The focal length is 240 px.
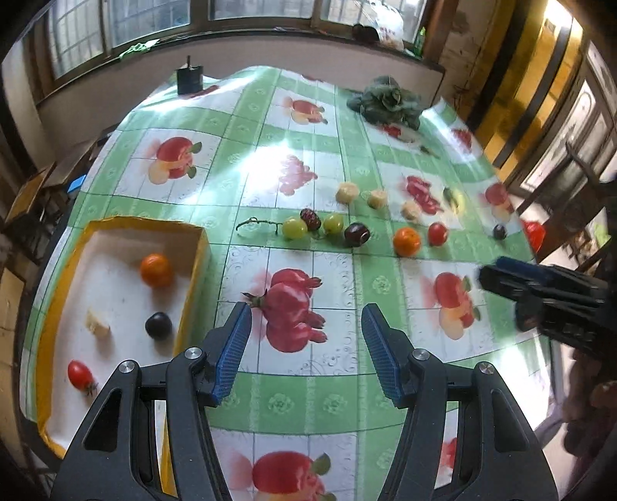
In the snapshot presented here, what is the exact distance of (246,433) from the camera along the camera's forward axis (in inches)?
6.42

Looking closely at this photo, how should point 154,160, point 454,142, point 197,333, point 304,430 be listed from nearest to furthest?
point 304,430 → point 197,333 → point 154,160 → point 454,142

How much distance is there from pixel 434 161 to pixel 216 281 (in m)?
0.466

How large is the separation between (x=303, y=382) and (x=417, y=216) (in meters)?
0.261

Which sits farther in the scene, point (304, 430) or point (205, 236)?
point (205, 236)

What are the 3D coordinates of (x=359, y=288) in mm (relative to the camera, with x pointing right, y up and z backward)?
(59, -40, -254)

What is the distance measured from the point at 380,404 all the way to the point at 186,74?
0.615m

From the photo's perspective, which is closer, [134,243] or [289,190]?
[134,243]

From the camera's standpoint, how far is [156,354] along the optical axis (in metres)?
0.185

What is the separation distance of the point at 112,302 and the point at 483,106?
1.789 metres

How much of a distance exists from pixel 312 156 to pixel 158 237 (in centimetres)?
26.2

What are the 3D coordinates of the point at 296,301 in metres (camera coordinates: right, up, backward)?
(-0.009, -0.050, -0.238)

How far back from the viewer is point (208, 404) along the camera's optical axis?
6.4 centimetres

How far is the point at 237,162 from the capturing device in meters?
0.338

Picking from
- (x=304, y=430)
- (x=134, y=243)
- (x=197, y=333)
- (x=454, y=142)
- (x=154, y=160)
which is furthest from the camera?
(x=454, y=142)

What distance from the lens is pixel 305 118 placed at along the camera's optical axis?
16.64 inches

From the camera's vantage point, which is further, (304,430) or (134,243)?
(134,243)

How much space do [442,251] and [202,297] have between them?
313 millimetres

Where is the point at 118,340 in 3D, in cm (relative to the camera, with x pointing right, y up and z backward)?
(-19.9, -9.5, -18.2)

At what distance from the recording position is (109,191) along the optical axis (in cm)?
25.7

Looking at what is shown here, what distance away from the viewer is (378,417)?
0.596 feet

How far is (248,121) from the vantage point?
0.371 m

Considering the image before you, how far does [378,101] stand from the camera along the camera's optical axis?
0.433 m
